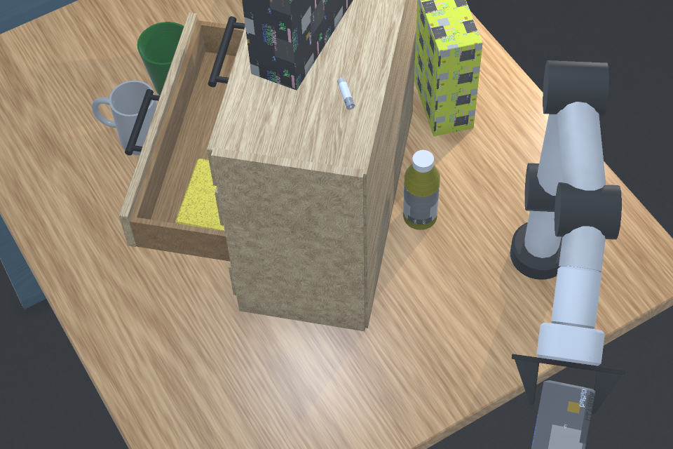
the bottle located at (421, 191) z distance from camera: 183 cm
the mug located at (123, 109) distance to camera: 200 cm
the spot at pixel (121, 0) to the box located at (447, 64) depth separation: 31 cm
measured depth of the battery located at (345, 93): 156 cm
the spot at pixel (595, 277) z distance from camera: 150 cm
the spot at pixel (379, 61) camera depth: 160 cm
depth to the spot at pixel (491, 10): 339 cm
